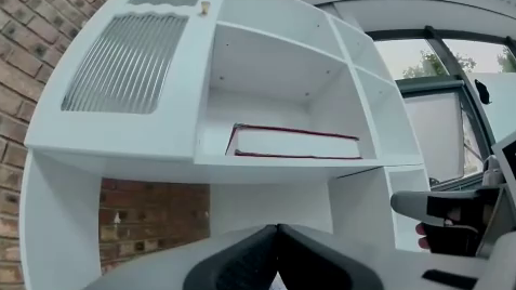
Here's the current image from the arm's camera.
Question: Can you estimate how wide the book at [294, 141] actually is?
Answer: 5.2cm

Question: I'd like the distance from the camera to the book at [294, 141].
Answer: 28.8cm

